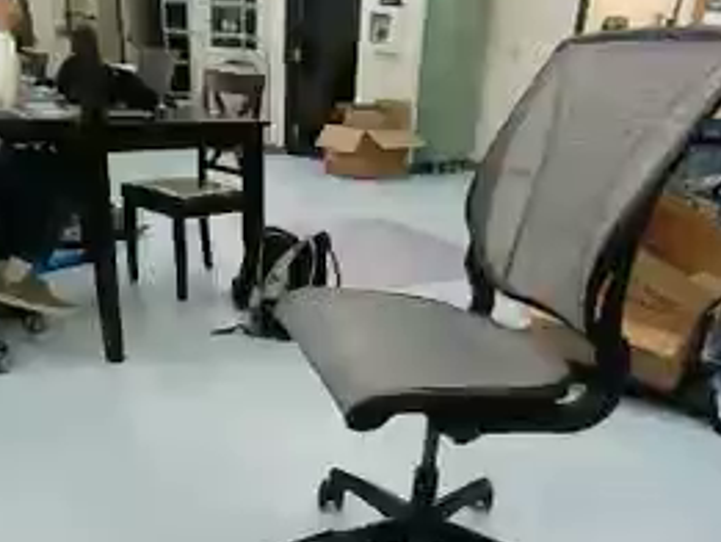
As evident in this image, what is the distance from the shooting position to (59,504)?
148.0 centimetres

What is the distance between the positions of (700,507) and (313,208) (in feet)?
12.865

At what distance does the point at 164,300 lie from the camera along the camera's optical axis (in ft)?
9.779

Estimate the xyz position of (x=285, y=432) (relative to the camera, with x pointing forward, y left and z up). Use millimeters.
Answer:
(1916, 222, -482)

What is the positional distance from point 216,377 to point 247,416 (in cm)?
30.8

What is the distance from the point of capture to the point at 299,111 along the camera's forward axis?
7666mm

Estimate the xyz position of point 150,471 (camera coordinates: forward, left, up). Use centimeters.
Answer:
(165.3, 55.1, -52.0)

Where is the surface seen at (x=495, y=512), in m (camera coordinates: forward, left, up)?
(1.574, -0.347, -0.607)

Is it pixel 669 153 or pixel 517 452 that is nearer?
pixel 669 153

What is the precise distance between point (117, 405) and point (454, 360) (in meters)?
1.327

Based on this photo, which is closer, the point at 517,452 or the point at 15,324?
the point at 517,452

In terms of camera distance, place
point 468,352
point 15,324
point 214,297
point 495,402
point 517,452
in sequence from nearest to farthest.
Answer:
point 495,402, point 468,352, point 517,452, point 15,324, point 214,297

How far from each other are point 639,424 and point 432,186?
4.725m

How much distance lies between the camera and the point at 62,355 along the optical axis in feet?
7.645

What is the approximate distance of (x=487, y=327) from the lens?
127.7 cm

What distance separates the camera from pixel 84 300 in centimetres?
289.7

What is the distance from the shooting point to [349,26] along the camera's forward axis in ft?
23.860

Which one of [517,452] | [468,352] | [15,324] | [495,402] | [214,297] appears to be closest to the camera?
[495,402]

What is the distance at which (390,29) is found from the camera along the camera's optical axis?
709.0 cm

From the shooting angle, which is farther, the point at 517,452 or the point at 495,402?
the point at 517,452

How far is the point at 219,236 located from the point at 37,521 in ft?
9.206

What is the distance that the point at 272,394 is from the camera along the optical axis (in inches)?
84.74

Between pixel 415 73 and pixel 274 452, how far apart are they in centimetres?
579.0
